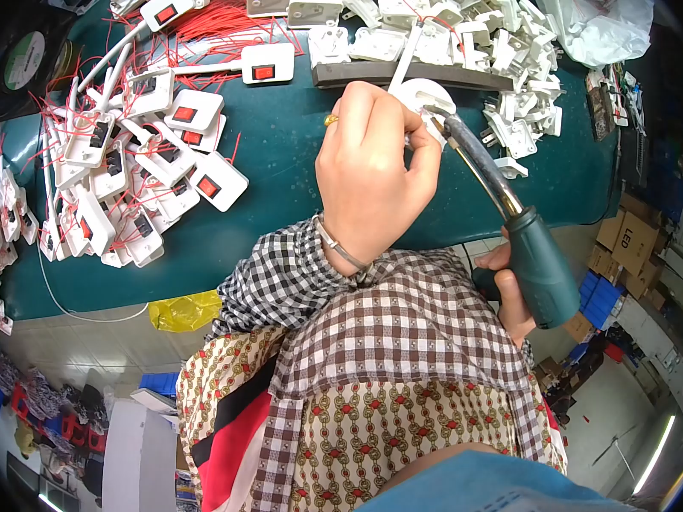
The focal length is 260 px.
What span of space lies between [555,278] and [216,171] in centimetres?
27.6

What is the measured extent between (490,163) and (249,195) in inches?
8.64

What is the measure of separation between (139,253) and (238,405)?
16.9 cm

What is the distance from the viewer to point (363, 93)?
5.51 inches

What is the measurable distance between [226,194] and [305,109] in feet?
0.364

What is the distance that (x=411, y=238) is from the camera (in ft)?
1.073

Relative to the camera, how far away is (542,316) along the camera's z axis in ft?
0.473

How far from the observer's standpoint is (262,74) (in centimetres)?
18.3

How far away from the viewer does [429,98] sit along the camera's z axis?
17.3 centimetres

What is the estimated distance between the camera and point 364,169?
0.475 feet

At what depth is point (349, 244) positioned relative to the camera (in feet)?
0.637

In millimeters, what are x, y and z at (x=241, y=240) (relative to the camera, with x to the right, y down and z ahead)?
(-109, -17, 270)

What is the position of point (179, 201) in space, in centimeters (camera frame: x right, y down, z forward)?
(-14.4, -4.9, 19.7)

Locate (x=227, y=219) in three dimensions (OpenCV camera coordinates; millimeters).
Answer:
(-120, -38, 256)

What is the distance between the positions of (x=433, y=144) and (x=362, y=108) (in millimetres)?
63

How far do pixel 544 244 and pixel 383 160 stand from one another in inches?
4.69

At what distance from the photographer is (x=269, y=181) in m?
0.249

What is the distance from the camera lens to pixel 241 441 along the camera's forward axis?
15.0 cm
